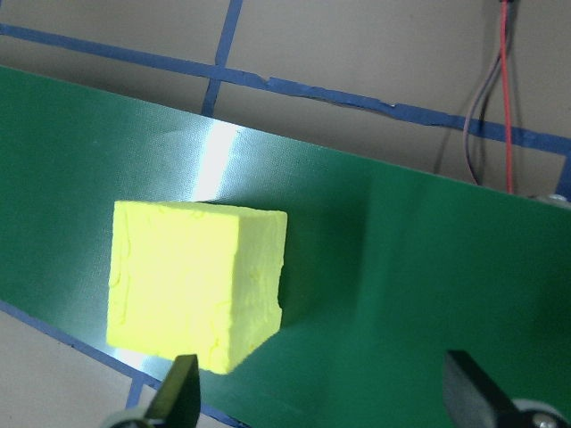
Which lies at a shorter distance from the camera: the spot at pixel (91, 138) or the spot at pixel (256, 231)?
the spot at pixel (256, 231)
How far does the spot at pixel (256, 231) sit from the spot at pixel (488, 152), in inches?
6.2 inches
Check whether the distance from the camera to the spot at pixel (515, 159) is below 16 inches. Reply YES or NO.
YES
